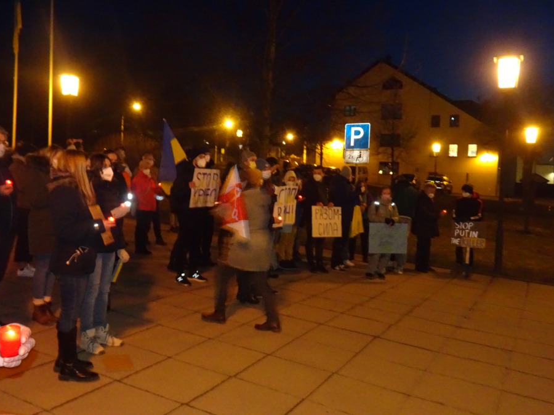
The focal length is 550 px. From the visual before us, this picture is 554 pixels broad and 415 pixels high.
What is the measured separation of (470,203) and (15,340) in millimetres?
10694

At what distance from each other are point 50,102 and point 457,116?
45.8 meters

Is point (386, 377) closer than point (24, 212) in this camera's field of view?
Yes

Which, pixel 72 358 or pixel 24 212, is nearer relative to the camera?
pixel 72 358

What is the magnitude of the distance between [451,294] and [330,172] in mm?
3692

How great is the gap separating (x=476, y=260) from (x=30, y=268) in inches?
383

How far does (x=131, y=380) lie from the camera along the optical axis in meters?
4.67

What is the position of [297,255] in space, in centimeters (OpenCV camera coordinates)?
(41, 97, 1109)

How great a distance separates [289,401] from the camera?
450cm

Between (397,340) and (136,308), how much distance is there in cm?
322

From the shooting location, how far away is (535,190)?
51.9 meters

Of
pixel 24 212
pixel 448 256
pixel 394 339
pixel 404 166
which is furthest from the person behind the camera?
pixel 404 166

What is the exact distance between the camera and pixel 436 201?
33.5 metres

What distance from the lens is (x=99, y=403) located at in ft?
13.8

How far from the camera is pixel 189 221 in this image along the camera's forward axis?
27.7ft

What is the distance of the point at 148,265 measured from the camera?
948 cm

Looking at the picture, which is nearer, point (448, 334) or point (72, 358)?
point (72, 358)

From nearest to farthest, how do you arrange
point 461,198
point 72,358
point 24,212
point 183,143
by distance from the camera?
point 72,358, point 24,212, point 461,198, point 183,143

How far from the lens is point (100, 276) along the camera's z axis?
4920mm

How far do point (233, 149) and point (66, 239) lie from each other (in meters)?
26.1

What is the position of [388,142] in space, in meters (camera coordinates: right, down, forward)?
(9.97, -5.84, 49.38)

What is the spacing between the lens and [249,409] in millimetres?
4304

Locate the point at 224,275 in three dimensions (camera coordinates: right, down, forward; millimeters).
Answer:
(-616, 808, 6454)
